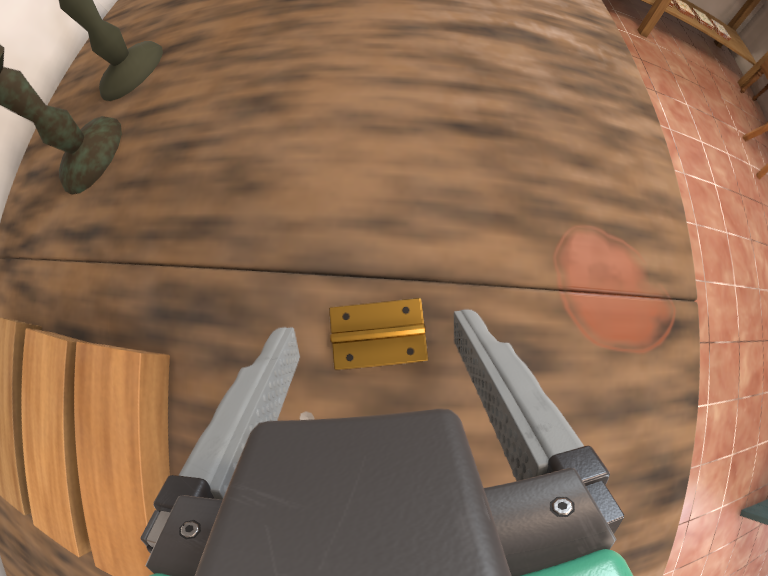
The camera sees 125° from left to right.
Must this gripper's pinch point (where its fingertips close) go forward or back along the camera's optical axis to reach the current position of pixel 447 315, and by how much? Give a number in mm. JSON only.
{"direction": "forward", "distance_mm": 21}

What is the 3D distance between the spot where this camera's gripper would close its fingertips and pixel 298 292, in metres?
0.054

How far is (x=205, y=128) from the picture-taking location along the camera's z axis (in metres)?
0.218

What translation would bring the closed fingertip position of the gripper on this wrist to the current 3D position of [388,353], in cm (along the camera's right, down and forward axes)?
(0.7, 1.2, 1.5)

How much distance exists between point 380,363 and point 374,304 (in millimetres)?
31

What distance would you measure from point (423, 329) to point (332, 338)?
0.047 metres

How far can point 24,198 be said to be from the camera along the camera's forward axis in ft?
0.715

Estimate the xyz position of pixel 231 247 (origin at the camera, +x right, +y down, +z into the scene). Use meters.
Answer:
(-0.092, -0.024, 0.198)

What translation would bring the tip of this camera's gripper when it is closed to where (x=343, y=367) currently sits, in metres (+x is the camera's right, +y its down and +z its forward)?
(-0.017, 0.019, 0.014)

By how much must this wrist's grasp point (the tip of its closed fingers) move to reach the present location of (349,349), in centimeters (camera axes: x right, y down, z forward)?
(-1.4, 1.0, 1.6)

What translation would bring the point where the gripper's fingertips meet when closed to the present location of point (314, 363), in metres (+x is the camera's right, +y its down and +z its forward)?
(-0.033, 0.018, 0.017)

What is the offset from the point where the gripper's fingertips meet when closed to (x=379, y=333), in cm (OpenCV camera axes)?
(0.2, 0.1, 1.3)

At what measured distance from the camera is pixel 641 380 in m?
0.176

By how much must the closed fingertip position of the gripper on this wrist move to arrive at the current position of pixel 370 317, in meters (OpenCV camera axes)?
(-0.003, -0.007, 0.019)

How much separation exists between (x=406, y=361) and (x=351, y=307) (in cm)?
4.1

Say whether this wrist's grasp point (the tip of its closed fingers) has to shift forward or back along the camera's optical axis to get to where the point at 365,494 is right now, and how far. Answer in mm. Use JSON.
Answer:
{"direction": "back", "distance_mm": 133}

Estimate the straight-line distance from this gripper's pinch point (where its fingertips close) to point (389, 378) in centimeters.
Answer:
3.0

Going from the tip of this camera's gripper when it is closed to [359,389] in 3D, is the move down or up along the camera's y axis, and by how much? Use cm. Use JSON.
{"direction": "down", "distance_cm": 3.1}

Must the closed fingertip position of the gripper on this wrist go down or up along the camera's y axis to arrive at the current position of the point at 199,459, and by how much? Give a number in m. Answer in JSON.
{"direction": "down", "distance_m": 0.024}

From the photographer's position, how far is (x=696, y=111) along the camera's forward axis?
1262mm
